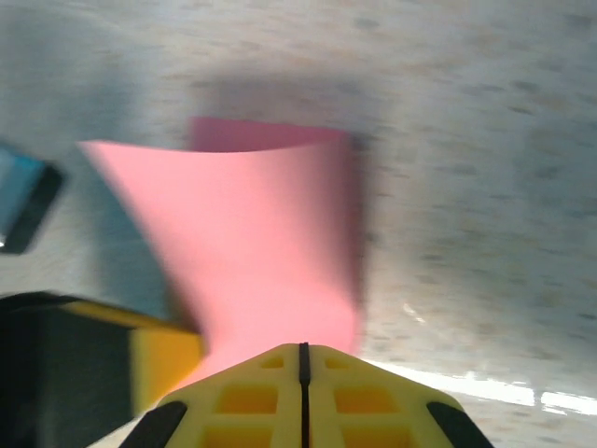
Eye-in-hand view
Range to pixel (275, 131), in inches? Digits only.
5.5
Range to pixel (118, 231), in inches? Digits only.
8.4
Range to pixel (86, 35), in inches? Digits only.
8.1
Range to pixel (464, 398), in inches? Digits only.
4.4
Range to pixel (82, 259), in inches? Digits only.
9.6
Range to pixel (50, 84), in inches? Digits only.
9.3
